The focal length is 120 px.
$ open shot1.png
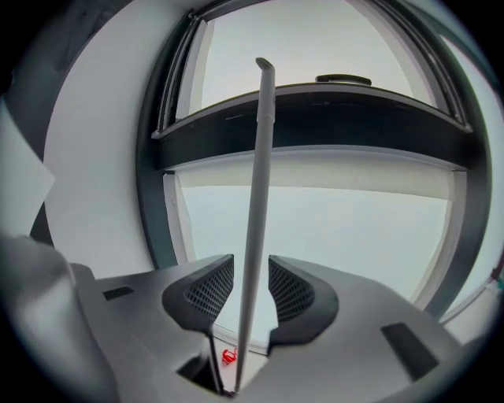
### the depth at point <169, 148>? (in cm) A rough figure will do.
24

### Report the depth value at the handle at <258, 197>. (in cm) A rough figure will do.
11

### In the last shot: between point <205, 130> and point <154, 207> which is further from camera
point <154, 207>

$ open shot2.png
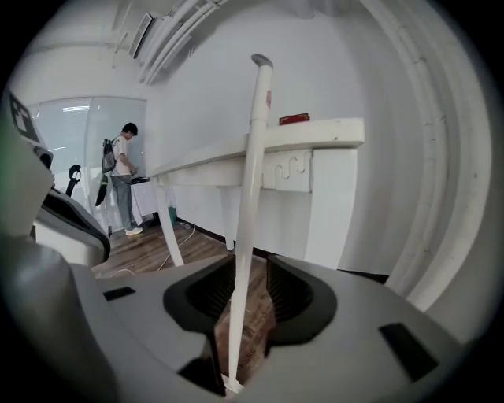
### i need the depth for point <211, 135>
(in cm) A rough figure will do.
97

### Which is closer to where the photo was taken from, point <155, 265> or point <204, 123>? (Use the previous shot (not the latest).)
point <204, 123>

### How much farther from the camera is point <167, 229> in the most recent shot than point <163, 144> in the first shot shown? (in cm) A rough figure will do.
32

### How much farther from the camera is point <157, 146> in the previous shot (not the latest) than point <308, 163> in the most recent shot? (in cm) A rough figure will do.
12

